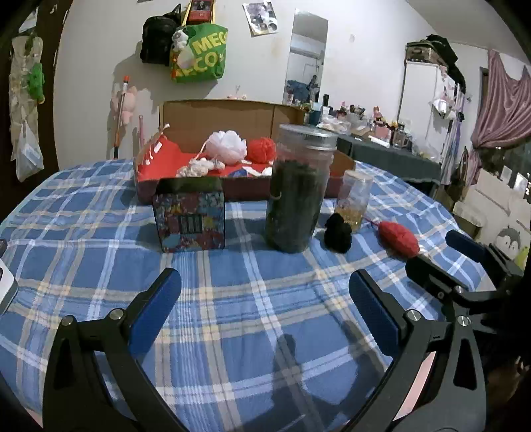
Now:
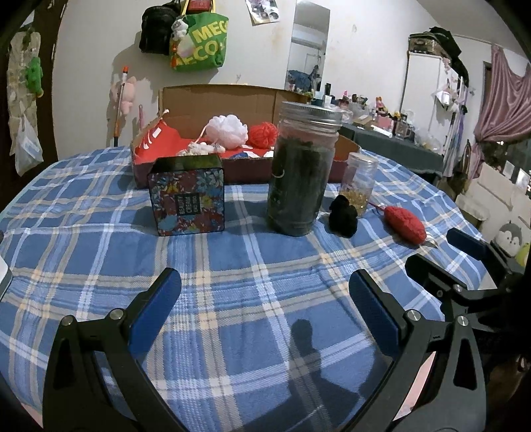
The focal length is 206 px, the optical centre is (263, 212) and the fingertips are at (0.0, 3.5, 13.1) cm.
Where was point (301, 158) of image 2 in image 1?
[297, 180]
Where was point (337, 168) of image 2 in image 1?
[333, 185]
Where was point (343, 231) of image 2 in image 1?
[338, 248]
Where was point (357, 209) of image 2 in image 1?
[352, 226]
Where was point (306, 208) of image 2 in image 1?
[303, 226]
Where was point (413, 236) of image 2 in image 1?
[406, 250]
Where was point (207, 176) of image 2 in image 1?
[208, 198]
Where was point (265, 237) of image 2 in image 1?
[263, 254]
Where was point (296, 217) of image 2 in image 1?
[293, 235]
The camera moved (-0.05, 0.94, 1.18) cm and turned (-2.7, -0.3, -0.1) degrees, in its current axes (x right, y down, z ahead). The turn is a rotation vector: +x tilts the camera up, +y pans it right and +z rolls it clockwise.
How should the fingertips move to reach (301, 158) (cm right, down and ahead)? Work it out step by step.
Match in image 1: (297, 180)
Lens distortion: too large to triangulate
Estimated depth ≈ 17.0 cm
Right of the camera ≈ 3.2 cm
Down from the camera ≈ -4.6 cm
From the fingertips = (right, down, depth) − fingertips = (3.2, -4.6, 17.0) − (0.0, 3.5, 13.1) = (3.2, -8.1, 3.9) cm
Would the fingertips close on that exact spot? no
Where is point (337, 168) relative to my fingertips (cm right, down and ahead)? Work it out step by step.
Match in image 1: (333, 185)
Lens distortion: small
With the camera's turn undone = (333, 185) rotated by (2.7, 0.3, 0.1) degrees = (335, 175)
Parallax in y = 175 − 168 = 7 px, too small to triangulate
Estimated depth ≈ 31.6 cm
Right of the camera ≈ 12.0 cm
Down from the camera ≈ -7.2 cm
From the fingertips = (right, down, depth) − fingertips = (12.0, -7.2, 31.6) − (0.0, 3.5, 13.1) = (12.0, -10.7, 18.5) cm
Would the fingertips close on that exact spot? no
